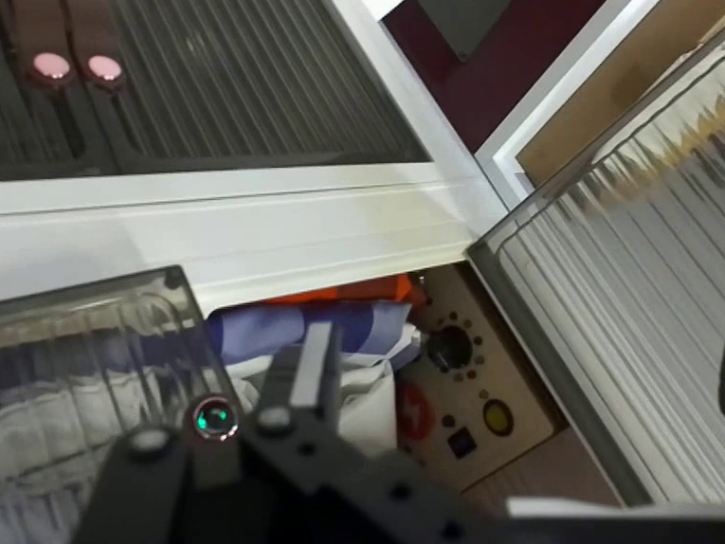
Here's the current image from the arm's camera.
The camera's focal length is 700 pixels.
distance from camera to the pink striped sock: not in this picture
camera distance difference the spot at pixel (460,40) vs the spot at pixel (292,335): 65 cm
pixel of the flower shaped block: no flower shaped block in view
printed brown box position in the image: (454,385)
